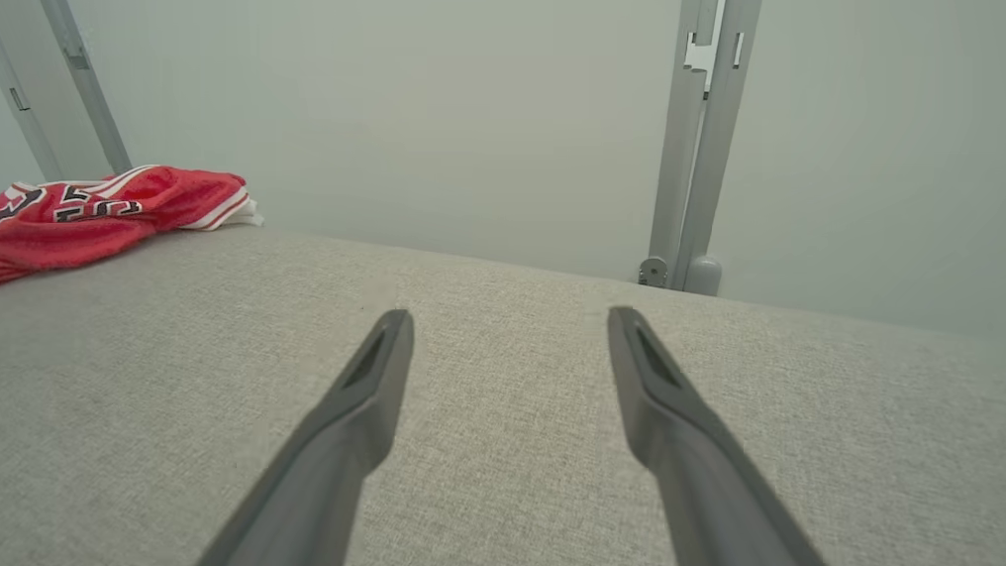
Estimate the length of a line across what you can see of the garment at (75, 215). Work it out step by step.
Physical size ≈ 7.1 cm
Endpoints: (67, 182), (89, 264)
Size in pixels = √((89 − 67)² + (264 − 182)²) = 85 px
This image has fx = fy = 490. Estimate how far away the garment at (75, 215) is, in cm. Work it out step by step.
Distance = focal length × physical size / size in pixels = 490 × 7.1 / 85 = 40.9 cm
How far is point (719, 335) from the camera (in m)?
0.296
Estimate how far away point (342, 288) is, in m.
0.351
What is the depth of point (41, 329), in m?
0.324
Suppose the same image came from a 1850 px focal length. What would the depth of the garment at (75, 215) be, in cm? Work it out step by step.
Distance = focal length × physical size / size in pixels = 1850 × 7.1 / 85 = 154.5 cm
